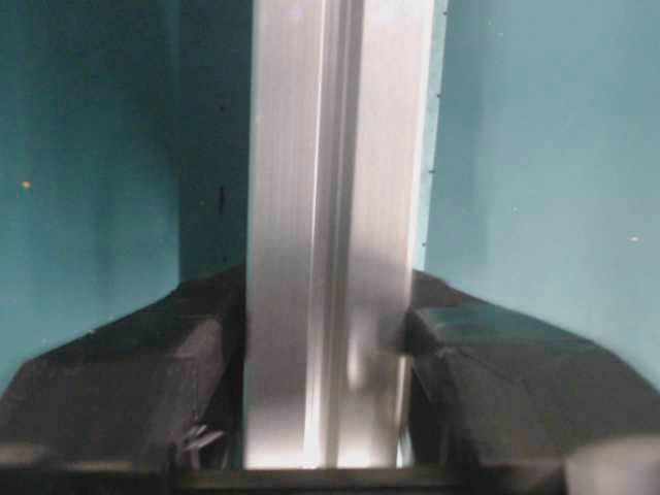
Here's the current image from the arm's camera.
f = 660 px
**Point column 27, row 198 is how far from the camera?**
0.177 meters.

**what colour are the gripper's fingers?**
black

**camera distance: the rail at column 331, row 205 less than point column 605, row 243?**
Yes.

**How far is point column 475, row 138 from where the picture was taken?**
0.175 meters.

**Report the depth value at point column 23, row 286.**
0.182 meters.

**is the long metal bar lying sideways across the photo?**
no, it runs up and down

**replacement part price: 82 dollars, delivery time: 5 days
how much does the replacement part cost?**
82 dollars

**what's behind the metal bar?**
there's a plain teal surface with a few small specks and marks on it.

